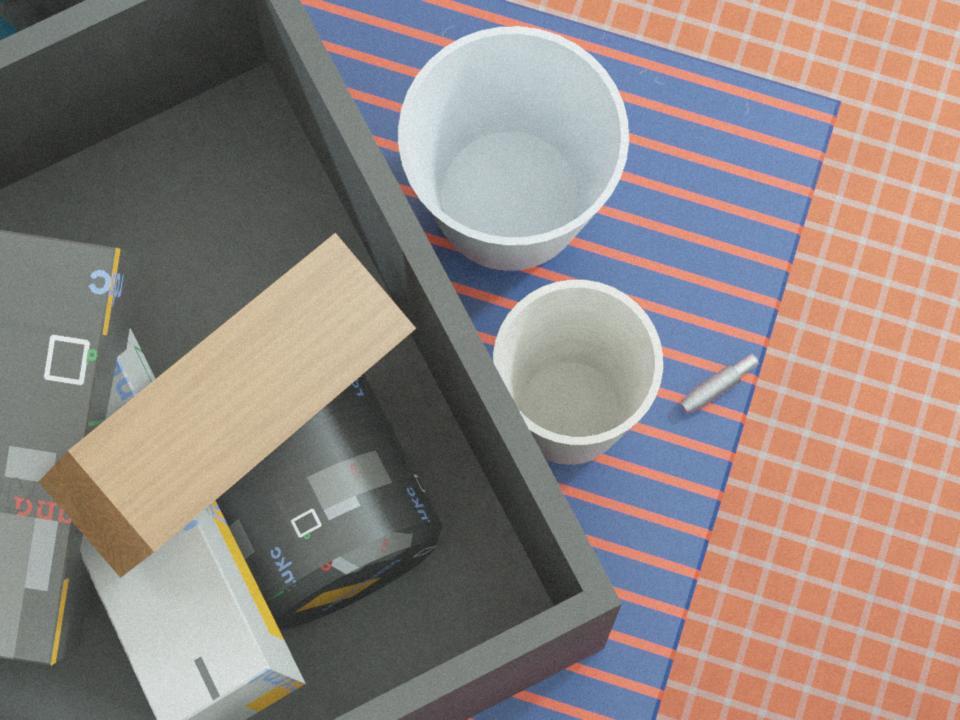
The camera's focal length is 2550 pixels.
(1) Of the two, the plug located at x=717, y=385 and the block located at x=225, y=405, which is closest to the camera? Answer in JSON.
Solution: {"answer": "block"}
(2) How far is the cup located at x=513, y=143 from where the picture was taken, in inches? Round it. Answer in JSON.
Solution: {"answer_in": 43}
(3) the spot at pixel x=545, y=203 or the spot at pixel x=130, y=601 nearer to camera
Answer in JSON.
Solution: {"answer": "spot at pixel x=130, y=601"}
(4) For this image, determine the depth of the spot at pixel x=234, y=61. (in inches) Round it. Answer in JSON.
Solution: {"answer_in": 42}
